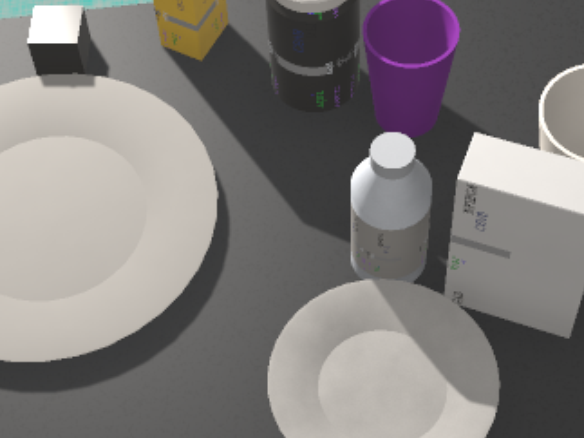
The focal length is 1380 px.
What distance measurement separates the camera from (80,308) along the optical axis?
1.009 meters

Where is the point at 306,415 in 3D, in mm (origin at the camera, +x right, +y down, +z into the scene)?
(10, 135, 955)

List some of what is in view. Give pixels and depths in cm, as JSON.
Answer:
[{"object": "plate", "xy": [47, 218], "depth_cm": 105.8}, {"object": "bottle", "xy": [389, 210], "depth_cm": 93.5}]

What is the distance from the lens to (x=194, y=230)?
3.401 feet

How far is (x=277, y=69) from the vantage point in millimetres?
1079

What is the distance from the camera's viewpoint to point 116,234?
3.438ft

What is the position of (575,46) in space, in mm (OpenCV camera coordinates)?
(232, -141, 1134)

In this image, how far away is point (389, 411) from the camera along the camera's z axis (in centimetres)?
96.2

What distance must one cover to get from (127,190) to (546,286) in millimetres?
333

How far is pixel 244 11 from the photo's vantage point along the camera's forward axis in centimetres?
116.8

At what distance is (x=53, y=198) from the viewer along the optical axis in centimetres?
106.8

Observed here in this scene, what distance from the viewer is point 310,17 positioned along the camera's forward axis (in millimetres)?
1007

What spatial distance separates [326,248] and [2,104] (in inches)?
11.54
